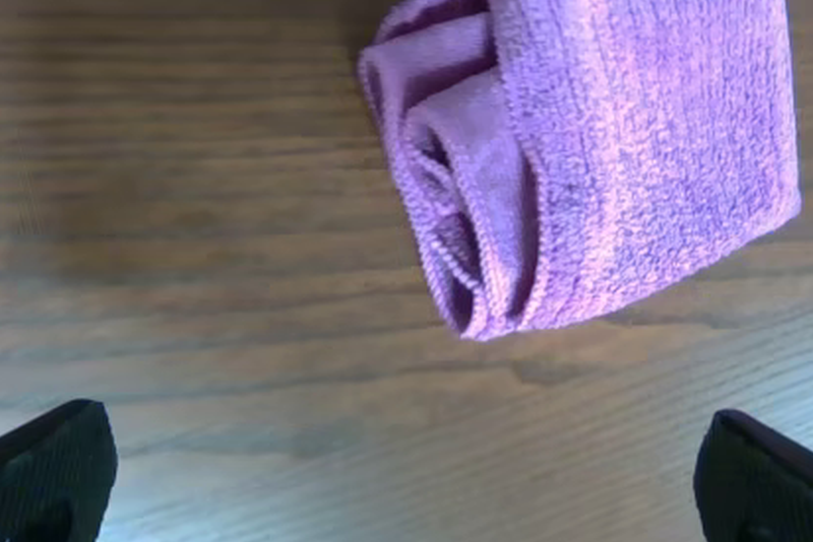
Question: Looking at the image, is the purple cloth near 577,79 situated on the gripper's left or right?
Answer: Right

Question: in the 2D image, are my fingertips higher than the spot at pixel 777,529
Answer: Yes

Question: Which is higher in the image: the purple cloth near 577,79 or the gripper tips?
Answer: The purple cloth near 577,79

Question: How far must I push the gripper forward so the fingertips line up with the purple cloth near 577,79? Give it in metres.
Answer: 0.114 metres

